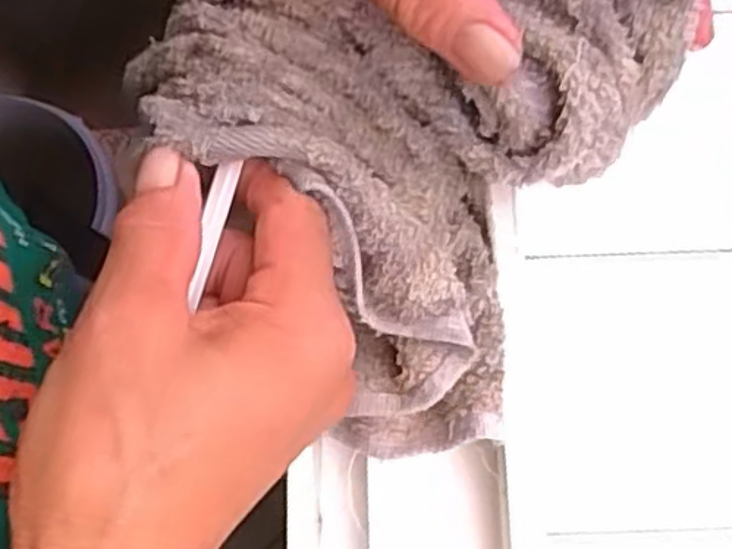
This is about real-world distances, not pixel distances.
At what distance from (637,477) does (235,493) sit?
160 millimetres

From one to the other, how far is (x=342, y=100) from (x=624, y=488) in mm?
168

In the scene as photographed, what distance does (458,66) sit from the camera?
0.784 ft

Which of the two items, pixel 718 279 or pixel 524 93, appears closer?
pixel 524 93

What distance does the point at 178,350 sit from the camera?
0.703 ft

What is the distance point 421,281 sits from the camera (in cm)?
25.9

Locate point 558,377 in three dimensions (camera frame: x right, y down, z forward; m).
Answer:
(0.071, 0.038, 0.325)

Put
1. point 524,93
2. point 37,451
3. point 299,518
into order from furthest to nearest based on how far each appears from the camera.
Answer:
1. point 299,518
2. point 524,93
3. point 37,451

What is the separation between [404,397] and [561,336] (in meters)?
0.085

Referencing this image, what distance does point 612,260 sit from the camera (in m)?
0.331

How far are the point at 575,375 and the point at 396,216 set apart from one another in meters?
0.111

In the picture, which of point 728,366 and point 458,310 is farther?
point 728,366

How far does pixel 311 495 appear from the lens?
30.0cm

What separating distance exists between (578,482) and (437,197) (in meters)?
0.119

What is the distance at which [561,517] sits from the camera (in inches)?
12.16

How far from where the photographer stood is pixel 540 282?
0.332 m

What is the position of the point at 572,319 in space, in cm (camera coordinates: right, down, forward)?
(7.7, 1.7, 32.9)

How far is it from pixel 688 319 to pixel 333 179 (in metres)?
0.155

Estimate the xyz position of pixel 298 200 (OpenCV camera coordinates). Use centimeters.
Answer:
(-1.9, -2.1, 25.4)

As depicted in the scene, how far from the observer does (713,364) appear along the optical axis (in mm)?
322

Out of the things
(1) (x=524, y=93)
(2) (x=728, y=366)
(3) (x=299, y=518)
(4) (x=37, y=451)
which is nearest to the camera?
(4) (x=37, y=451)

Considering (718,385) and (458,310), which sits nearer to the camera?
(458,310)

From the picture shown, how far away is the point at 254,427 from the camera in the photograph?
0.213 metres
